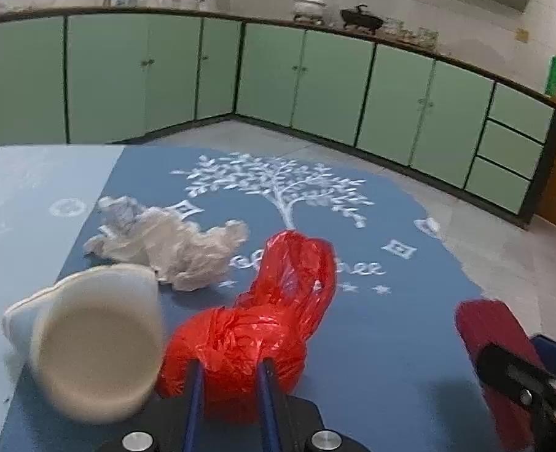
(1) please estimate depth for the point at (266, 218)
(Unit: m)
Solution: 0.32 metres
(2) What's the range from the camera to the point at (351, 64), in m?
Solution: 2.11 metres
(3) Compute the depth of the point at (158, 133) in camera coordinates. (Unit: m)
Solution: 2.09 metres
(4) The point at (325, 251) is how far from the camera, in m?
Solution: 0.17 metres
(5) Report the depth value at the point at (114, 15). (Unit: m)
Solution: 1.48 metres
(6) Depth estimate for the point at (429, 206), please. (Unit: m)
Solution: 1.81 metres
